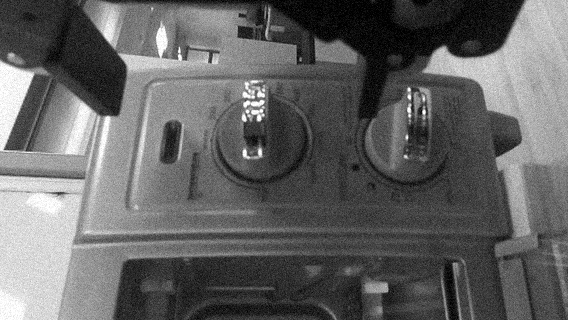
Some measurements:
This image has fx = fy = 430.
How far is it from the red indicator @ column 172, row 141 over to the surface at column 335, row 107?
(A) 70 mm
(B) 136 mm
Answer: A
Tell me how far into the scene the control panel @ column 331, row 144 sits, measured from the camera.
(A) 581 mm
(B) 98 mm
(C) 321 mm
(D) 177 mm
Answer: D
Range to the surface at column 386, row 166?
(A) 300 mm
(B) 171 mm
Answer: B
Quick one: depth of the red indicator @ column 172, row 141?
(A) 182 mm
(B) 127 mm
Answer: A
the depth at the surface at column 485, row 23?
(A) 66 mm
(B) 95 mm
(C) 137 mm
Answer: B
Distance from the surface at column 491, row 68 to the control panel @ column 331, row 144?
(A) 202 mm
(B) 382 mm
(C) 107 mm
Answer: A
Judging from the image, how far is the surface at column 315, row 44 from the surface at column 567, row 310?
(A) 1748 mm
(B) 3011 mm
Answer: B
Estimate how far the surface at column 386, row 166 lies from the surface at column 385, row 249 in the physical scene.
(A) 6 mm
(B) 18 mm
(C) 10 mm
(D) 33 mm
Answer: D
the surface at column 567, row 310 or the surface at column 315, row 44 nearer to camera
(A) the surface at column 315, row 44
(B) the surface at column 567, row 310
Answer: B
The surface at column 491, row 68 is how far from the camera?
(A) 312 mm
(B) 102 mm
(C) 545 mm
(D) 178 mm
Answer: A
